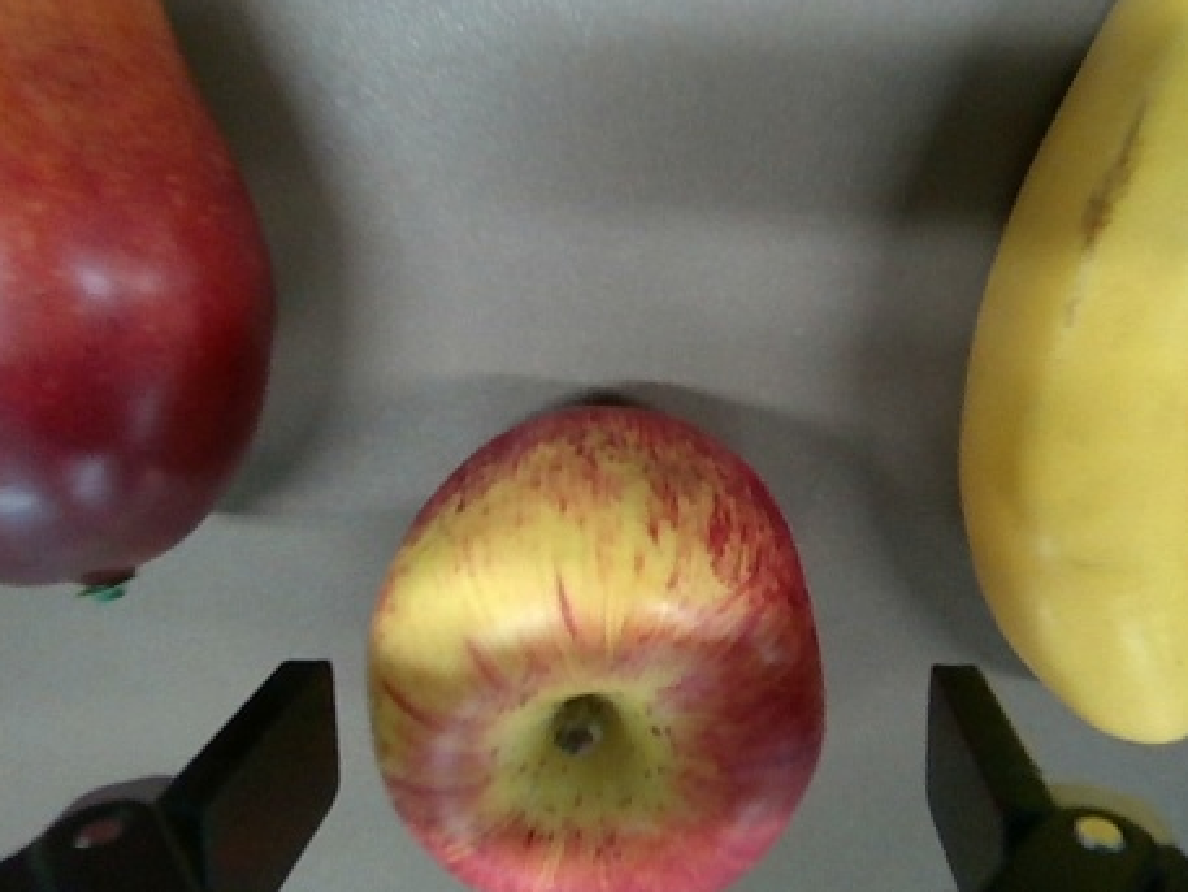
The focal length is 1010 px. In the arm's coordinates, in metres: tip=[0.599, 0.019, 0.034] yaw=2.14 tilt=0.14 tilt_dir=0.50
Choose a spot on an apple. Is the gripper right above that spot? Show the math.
Apple: at (594, 667)
Where the gripper would land: (631, 719)
Error right in the picture ≈ -0.002 m
Error up in the picture ≈ 0.024 m
Picture right, in the arm's axes = (cos(yaw), sin(yaw)) = (cos(2.14), sin(2.14)) = (-0.539, 0.842)
Picture up, in the arm's axes = (-sin(yaw), cos(yaw)) = (-0.842, -0.539)
Move = error right × picture right + error up × picture up = -0.002 × (-0.539, 0.842) + 0.024 × (-0.842, -0.539) = (-0.019, -0.015) m
Target = tip + move = (0.599, 0.019) + (-0.019, -0.015) = (0.580, 0.004) m
Length of the move = √((-0.019)² + (-0.015)²) = 0.024 m
Lined up (within 0.02 m)? 0.024 ≥ 0.02, so no
